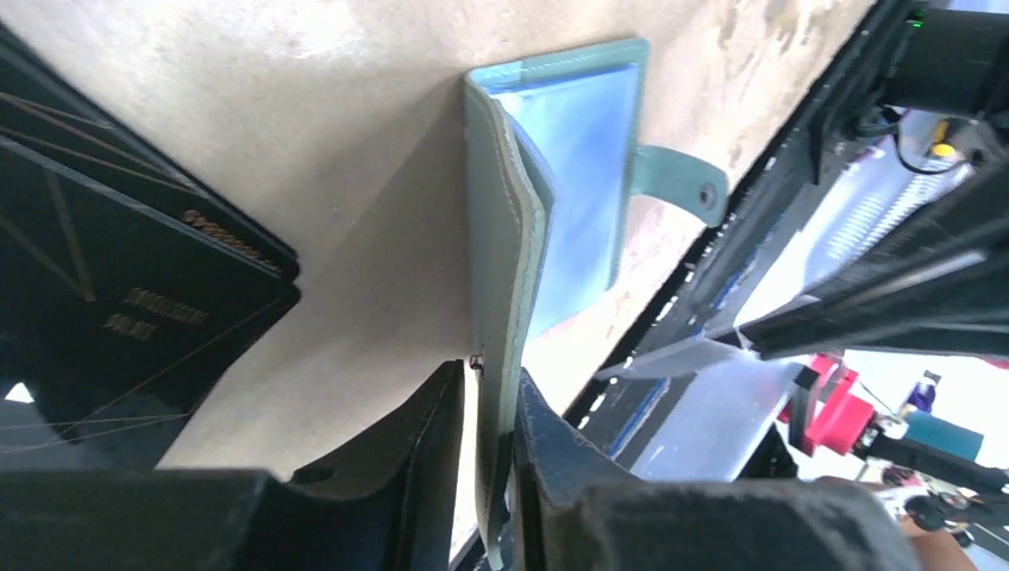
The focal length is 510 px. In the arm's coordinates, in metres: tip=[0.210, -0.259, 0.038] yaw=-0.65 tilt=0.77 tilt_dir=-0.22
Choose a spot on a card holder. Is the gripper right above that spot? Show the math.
Card holder: at (580, 177)
Where the gripper would land: (422, 324)
Offset right in the image ≈ 0.068 m
Offset up in the image ≈ 0.036 m
Image right, in the arm's axes = (cos(yaw), sin(yaw)) = (cos(-0.65), sin(-0.65)) = (0.796, -0.605)
Image up, in the arm's axes = (-sin(yaw), cos(yaw)) = (0.605, 0.796)
Move = offset right * image right + offset up * image up = 0.068 * (0.796, -0.605) + 0.036 * (0.605, 0.796) = (0.076, -0.012) m
Target = tip + move = (0.210, -0.259) + (0.076, -0.012) = (0.286, -0.271) m
Distance to move = sqrt(0.076^2 + (-0.012)^2) = 0.077 m
Lined up (within 0.02 m)? 0.077 >= 0.02, so no
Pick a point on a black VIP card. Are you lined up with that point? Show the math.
Black VIP card: at (54, 121)
Where the gripper would land: (422, 324)
Offset right in the image ≈ -0.070 m
Offset up in the image ≈ 0.077 m
Image right, in the arm's axes = (cos(yaw), sin(yaw)) = (cos(-0.65), sin(-0.65)) = (0.796, -0.605)
Image up, in the arm's axes = (-sin(yaw), cos(yaw)) = (0.605, 0.796)
Move = offset right * image right + offset up * image up = -0.070 * (0.796, -0.605) + 0.077 * (0.605, 0.796) = (-0.009, 0.104) m
Target = tip + move = (0.210, -0.259) + (-0.009, 0.104) = (0.201, -0.155) m
Distance to move = sqrt((-0.009)^2 + 0.104^2) = 0.104 m
Lined up (within 0.02 m)? 0.104 >= 0.02, so no
